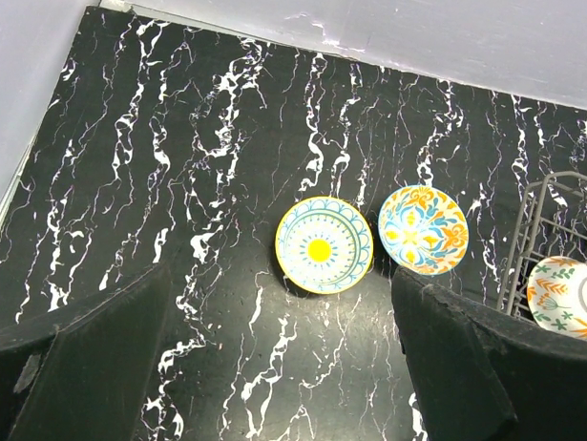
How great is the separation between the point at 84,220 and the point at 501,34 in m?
0.640

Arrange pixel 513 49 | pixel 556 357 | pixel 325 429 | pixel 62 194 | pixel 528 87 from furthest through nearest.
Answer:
1. pixel 528 87
2. pixel 513 49
3. pixel 62 194
4. pixel 325 429
5. pixel 556 357

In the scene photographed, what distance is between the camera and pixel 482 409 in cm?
8.1

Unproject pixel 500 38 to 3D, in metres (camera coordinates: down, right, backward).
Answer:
(-0.265, 0.301, -0.548)

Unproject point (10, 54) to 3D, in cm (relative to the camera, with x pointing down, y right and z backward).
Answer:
(-21.1, -36.1, -46.4)

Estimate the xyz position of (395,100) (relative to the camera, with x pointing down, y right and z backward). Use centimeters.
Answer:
(-19.1, 16.3, -60.1)

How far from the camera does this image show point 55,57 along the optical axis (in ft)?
1.778

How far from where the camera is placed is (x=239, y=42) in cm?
59.5

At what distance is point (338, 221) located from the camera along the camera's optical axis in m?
0.503

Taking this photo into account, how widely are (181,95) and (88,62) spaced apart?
151 millimetres

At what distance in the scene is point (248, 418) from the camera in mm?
449

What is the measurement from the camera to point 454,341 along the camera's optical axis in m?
0.093

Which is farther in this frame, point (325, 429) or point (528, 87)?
point (528, 87)

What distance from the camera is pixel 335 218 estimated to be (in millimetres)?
500

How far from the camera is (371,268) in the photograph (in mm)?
520

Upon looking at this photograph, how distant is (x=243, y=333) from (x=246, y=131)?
0.944ft

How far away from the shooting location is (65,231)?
481 millimetres

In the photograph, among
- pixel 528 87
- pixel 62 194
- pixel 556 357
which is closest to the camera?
pixel 556 357

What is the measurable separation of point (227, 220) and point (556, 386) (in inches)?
18.66

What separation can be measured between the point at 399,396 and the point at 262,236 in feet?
0.899

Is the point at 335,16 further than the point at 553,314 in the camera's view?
Yes

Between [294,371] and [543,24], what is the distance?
57.5 centimetres

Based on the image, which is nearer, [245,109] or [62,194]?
[62,194]
